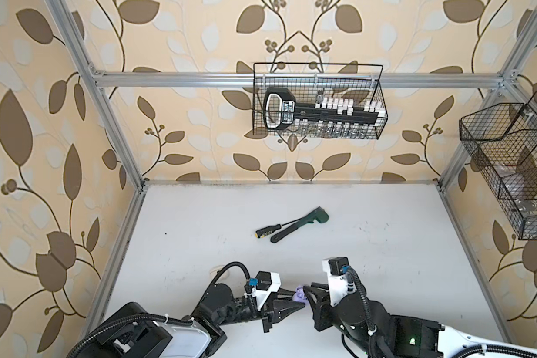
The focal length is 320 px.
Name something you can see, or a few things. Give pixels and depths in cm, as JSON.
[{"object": "black yellow screwdriver", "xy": [263, 232], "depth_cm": 105.8}, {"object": "black socket tool set", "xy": [281, 110], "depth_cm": 84.8}, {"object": "green pipe wrench", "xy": [318, 214], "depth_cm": 110.9}]
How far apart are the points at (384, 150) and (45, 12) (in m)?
1.06
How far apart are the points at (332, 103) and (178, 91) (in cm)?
47.8
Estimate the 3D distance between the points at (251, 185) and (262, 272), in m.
0.61
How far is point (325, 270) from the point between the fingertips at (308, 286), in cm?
10.2
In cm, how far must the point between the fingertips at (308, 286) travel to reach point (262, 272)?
12.0
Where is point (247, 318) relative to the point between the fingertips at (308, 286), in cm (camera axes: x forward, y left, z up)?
-1.4, 13.5, -6.7
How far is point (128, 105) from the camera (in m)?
1.02
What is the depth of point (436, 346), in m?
0.50
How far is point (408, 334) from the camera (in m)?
0.53
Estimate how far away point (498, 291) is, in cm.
98.0
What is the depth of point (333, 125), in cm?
88.7
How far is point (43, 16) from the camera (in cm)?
77.5
